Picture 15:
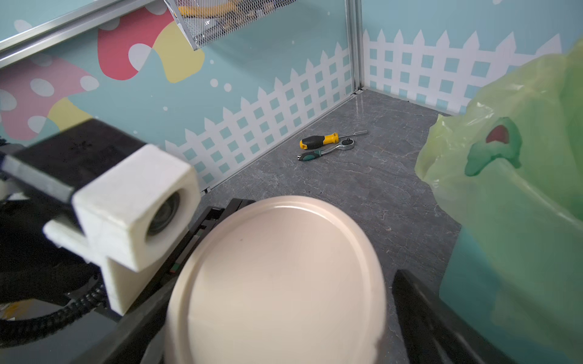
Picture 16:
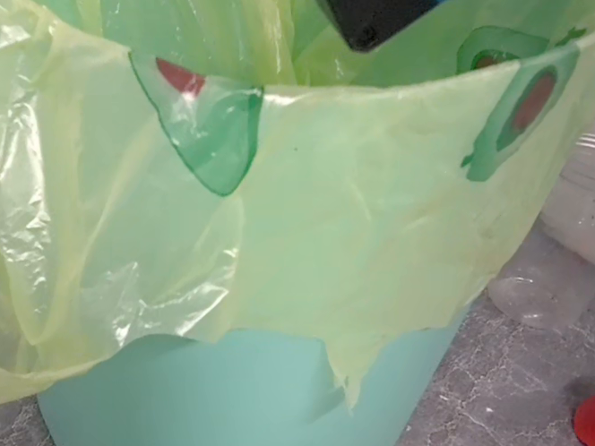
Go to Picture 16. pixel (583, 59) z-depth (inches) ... 8
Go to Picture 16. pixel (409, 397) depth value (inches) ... 10
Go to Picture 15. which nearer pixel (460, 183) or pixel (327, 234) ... pixel (327, 234)
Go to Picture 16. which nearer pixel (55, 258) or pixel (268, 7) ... pixel (55, 258)
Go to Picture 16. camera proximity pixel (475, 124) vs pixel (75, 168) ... pixel (75, 168)
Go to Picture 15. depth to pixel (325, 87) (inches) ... 29
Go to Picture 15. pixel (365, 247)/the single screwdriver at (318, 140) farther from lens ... single screwdriver at (318, 140)
